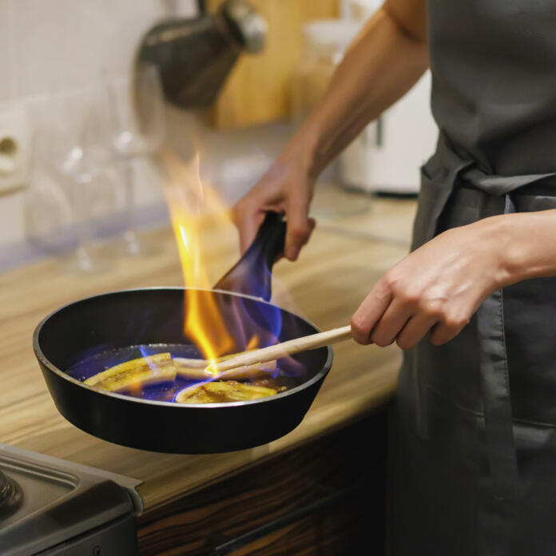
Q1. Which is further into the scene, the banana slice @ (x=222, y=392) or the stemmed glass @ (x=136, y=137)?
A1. the stemmed glass

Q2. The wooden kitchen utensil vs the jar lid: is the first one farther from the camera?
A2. no

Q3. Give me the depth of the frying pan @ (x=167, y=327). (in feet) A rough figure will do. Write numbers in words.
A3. four feet

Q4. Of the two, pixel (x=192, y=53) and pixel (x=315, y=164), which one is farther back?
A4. pixel (x=192, y=53)

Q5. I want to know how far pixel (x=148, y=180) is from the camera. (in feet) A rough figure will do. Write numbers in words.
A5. six feet

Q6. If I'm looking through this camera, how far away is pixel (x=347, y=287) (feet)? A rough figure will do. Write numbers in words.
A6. five feet

